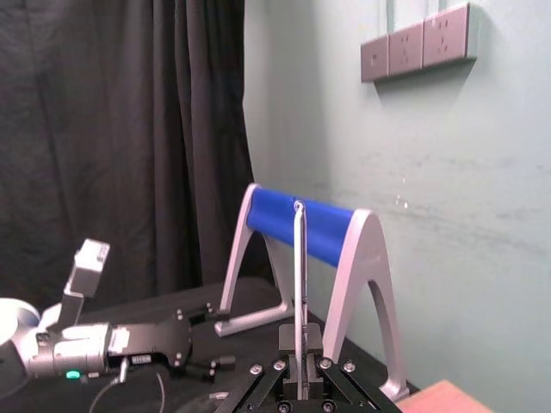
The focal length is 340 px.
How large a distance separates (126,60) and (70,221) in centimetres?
57.7

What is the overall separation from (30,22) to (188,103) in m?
0.57

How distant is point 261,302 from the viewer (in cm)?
75.1

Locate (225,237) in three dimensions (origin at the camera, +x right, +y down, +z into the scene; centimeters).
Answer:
(-16.7, 8.1, 105.9)

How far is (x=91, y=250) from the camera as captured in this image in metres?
0.33

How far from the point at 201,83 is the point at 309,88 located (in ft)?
1.08

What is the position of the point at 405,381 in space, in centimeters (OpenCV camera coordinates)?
(17.1, 23.1, 45.7)

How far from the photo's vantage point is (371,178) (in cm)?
87.5

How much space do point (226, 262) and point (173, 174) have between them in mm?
326

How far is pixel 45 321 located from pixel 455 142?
2.357 feet

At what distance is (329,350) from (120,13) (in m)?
1.22

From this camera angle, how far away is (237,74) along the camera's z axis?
107.2 cm

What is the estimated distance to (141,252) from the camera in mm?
1160

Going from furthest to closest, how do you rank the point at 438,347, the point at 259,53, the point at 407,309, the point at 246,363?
the point at 259,53 > the point at 407,309 > the point at 438,347 > the point at 246,363

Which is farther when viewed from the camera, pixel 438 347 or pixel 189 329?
pixel 438 347

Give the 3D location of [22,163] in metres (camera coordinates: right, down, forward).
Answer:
(-0.847, -0.162, 1.110)

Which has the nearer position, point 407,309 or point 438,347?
point 438,347

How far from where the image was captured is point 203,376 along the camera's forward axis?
39.1 cm

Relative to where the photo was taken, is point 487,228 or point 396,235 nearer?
point 487,228

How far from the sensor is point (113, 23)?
42.98 inches

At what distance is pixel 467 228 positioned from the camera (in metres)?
0.66

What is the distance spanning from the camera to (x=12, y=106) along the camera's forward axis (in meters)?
1.08

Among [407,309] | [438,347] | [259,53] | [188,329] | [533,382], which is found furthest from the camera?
[259,53]
